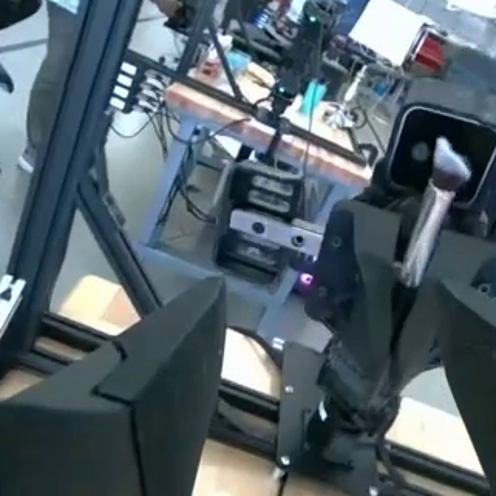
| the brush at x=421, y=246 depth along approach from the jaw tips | 6 centimeters |
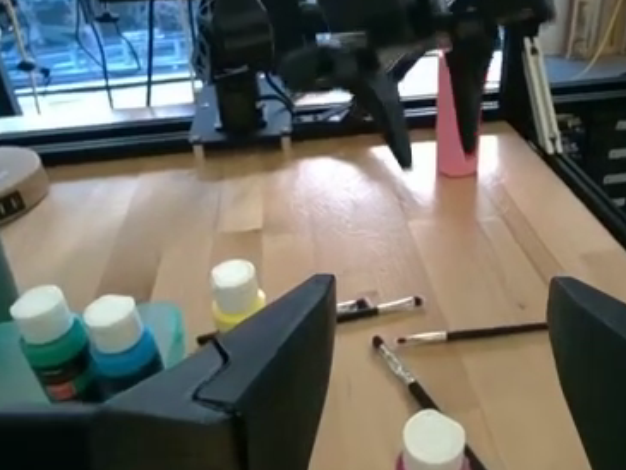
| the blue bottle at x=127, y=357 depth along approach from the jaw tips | 17 centimeters |
